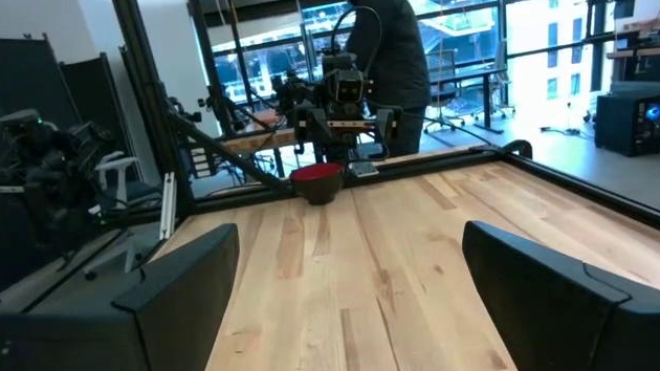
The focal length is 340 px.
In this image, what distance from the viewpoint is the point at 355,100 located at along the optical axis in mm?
592

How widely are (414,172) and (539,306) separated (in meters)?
0.718

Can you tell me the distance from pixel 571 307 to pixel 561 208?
534 millimetres

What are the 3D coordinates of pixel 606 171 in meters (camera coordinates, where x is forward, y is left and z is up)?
(2.729, -2.222, 0.114)

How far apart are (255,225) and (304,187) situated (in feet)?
0.402

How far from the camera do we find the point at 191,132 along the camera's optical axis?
0.726m

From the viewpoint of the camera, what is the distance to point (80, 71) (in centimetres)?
298.4

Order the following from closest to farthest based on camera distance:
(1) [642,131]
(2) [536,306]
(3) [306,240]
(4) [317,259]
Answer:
(2) [536,306] < (4) [317,259] < (3) [306,240] < (1) [642,131]

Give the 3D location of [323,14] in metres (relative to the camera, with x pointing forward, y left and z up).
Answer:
(4.406, 0.088, 2.228)

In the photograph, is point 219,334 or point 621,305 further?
point 219,334

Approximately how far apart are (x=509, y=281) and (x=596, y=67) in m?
4.960

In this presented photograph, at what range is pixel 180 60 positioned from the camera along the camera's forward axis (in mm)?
3330

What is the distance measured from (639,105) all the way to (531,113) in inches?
56.56

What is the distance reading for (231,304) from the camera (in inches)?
16.61

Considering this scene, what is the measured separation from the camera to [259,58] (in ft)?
14.312

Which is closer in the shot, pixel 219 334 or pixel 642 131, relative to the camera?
pixel 219 334

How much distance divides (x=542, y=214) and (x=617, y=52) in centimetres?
358.0

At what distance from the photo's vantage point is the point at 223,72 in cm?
421.4

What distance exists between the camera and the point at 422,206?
24.01 inches

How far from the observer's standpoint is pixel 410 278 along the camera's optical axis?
415 millimetres

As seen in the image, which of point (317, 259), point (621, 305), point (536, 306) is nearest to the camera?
point (621, 305)

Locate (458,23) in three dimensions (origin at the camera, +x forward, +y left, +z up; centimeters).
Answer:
(411.6, -155.9, 196.6)

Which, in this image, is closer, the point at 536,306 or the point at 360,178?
the point at 536,306
